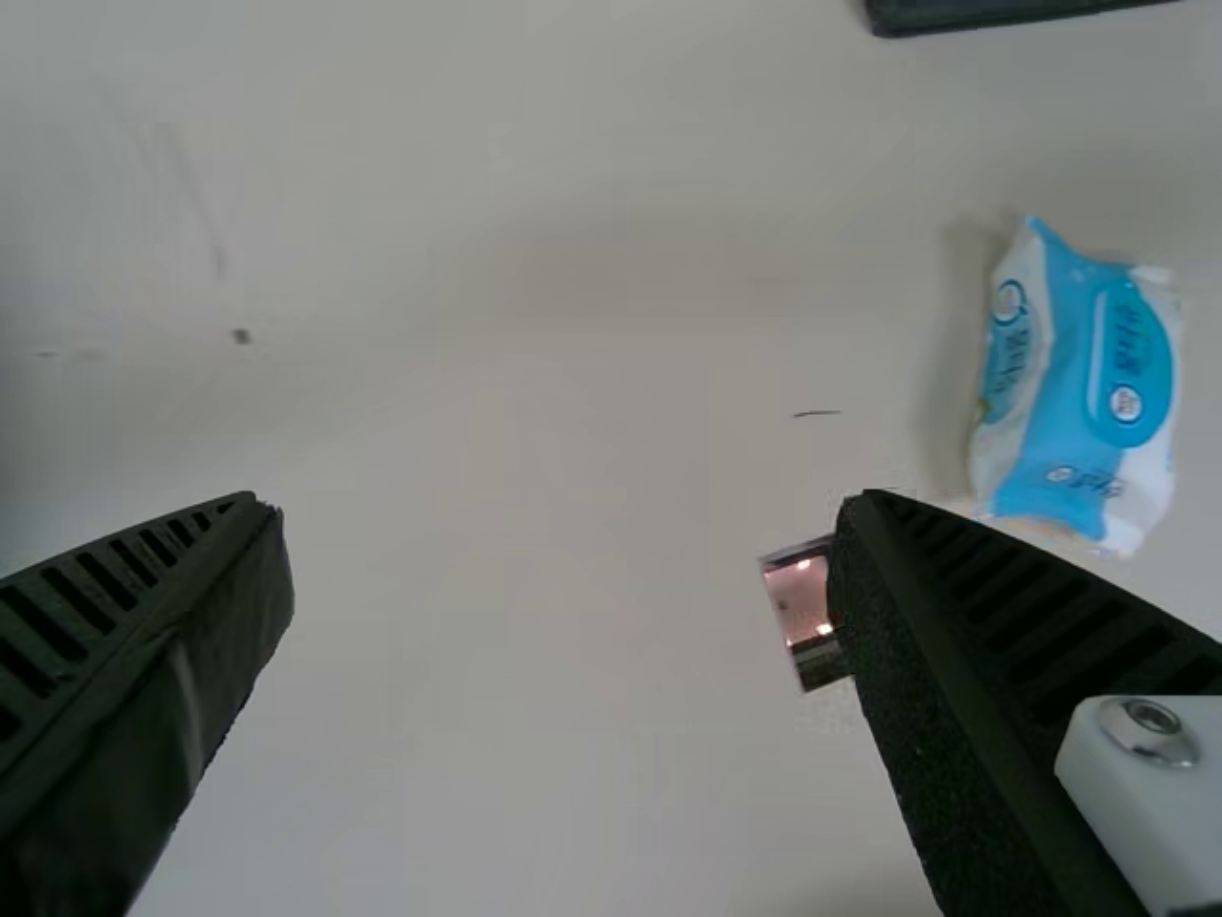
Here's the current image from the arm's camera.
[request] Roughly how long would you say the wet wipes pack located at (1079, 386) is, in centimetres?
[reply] I make the wet wipes pack located at (1079, 386) about 12.3 cm.
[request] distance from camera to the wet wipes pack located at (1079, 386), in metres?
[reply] It's 0.315 m away.
